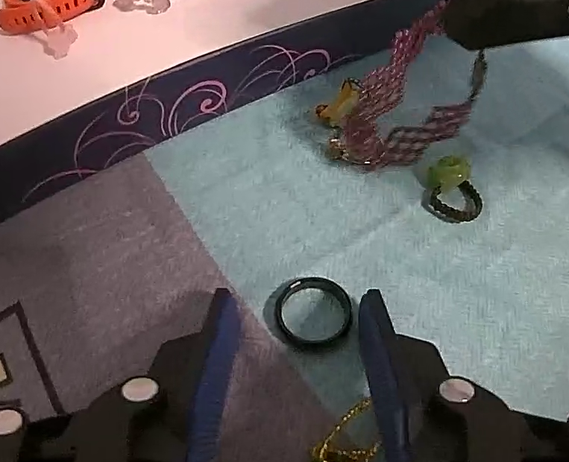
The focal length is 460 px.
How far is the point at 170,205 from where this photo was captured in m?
0.151

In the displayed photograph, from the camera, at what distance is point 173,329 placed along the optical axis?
12.8 centimetres

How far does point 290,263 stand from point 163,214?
0.045 metres

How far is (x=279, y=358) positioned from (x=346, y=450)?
32 millimetres

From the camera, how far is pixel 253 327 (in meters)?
0.129

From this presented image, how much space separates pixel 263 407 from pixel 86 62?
16.8cm

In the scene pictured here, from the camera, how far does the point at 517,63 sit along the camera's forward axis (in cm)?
20.0

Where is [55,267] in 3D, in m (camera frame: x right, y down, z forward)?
(-0.075, 0.013, 0.136)

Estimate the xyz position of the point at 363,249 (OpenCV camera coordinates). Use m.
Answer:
(0.025, 0.006, 0.143)

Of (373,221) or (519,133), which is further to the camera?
(519,133)

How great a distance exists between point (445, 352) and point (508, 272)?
0.037m

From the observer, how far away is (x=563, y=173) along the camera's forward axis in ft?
0.527

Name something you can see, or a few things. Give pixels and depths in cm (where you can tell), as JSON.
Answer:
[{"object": "gold chain", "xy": [345, 446]}, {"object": "turquoise blanket", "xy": [554, 275], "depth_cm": 13.7}, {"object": "black ring", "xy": [315, 310]}, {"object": "beaded bracelet", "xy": [405, 111]}, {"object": "green ring", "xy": [446, 174]}, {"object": "dark blue box", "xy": [114, 126], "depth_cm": 14.4}]

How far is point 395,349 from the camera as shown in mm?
95

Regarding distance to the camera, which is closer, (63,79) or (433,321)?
(433,321)

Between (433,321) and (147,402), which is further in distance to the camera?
(433,321)

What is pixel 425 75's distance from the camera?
0.191 m

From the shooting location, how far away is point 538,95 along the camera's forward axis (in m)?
0.187
